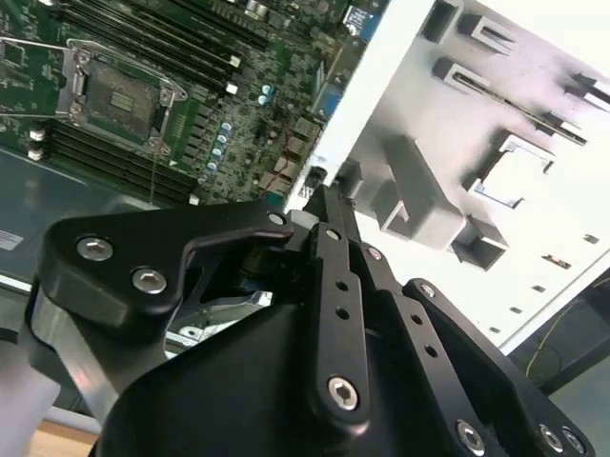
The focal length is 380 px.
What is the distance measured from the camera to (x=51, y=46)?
0.287 meters

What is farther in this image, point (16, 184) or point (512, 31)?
point (16, 184)

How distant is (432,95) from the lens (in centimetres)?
33.0

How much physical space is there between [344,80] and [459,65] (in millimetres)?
162

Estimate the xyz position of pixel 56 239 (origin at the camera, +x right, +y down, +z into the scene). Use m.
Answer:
(-0.046, 0.002, 0.070)

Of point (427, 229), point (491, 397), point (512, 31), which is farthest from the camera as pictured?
point (512, 31)

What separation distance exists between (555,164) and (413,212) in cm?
19.9

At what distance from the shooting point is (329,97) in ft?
0.698

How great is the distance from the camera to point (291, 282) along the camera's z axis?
4.36 inches

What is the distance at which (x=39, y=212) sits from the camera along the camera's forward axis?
315mm

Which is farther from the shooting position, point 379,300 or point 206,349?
point 379,300

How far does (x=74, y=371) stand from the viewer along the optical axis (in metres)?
0.069

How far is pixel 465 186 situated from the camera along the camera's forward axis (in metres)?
0.369

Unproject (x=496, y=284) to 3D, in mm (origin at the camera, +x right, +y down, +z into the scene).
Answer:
(230, 69, 447)

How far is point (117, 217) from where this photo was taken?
0.082 meters

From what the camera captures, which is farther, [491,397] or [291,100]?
[291,100]

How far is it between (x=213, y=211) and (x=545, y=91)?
13.50 inches

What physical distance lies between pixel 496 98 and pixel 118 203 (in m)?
0.364

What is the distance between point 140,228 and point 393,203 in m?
0.299

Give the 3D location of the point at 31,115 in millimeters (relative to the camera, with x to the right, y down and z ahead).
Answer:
(-248, -101, 341)

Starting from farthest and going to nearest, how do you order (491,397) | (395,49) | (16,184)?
1. (16,184)
2. (395,49)
3. (491,397)

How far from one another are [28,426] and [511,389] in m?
0.464

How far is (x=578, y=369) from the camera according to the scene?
66.42 inches
